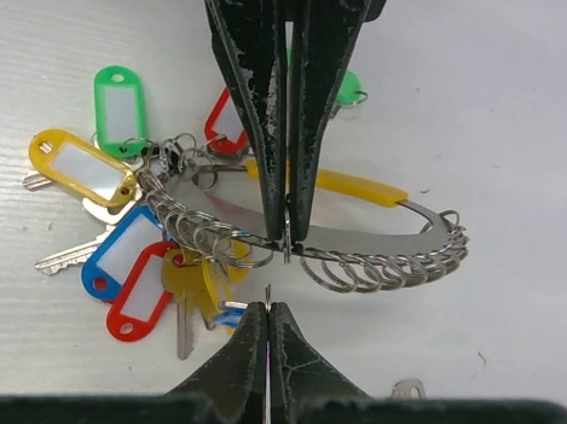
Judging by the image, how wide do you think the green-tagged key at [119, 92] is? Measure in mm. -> 23
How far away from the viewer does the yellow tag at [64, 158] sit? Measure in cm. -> 21.2
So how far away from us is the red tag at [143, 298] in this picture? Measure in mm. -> 211
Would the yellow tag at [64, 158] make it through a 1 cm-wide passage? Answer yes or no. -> no
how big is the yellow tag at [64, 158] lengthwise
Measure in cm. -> 4.8
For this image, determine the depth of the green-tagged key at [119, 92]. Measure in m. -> 0.225
